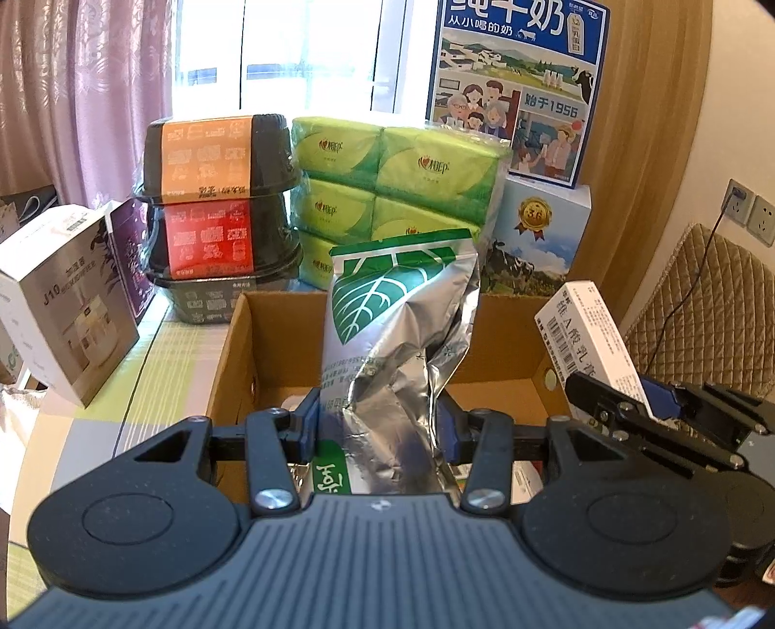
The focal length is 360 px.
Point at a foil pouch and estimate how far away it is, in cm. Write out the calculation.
Position in the image: (405, 295)
Opposite edges: (323, 354), (456, 366)
Size in pixels = √((456 - 323)² + (366 - 354)²) = 134 px
True size ≈ 4.8 cm
Depth = focal length × true size / size in pixels = 360 × 4.8 / 134 = 12.9 cm
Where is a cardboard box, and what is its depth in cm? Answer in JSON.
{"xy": [87, 337], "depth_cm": 29.6}
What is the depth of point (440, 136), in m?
0.332
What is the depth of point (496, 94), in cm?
37.8
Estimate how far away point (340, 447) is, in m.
0.112
